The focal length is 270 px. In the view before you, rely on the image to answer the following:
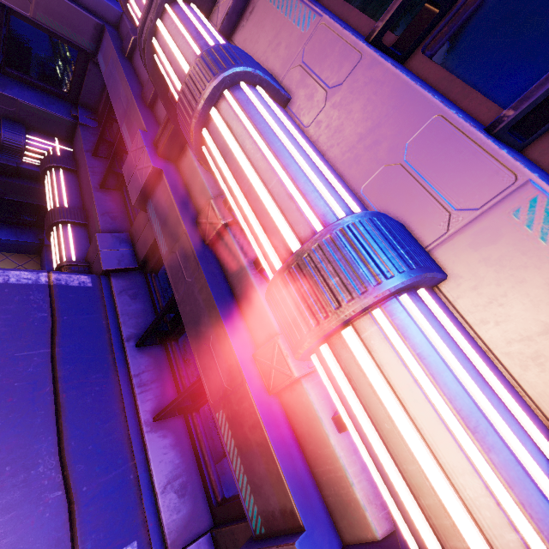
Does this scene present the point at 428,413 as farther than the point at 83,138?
No

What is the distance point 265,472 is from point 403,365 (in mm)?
1815

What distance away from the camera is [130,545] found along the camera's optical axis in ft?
10.1

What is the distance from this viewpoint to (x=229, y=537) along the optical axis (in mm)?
3117

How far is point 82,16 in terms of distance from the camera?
222 inches

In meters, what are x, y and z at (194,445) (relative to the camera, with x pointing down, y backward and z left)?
(2.41, -3.87, 1.13)

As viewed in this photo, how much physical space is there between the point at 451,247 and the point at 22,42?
369 inches

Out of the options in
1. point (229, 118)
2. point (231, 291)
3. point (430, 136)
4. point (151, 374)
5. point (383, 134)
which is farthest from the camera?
point (151, 374)

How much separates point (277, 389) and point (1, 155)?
8.46m

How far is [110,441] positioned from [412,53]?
17.1 feet

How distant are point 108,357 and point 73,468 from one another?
1417 millimetres

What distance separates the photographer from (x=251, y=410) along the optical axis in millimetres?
2400

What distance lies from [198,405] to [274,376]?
2.01 metres

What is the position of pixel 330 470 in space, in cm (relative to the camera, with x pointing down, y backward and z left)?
(156, -218, -45)

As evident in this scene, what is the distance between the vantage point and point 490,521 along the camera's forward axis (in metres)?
0.90

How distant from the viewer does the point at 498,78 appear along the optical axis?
1.94 metres

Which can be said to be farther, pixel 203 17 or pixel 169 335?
pixel 169 335

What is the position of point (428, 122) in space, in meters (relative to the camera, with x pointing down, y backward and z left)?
(-0.87, -1.57, -0.88)

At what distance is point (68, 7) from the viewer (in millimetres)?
5457

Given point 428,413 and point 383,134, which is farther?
point 383,134

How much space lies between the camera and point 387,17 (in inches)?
75.1

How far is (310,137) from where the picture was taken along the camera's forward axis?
6.97 ft

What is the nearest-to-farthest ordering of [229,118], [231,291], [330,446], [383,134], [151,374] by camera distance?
1. [383,134]
2. [229,118]
3. [330,446]
4. [231,291]
5. [151,374]
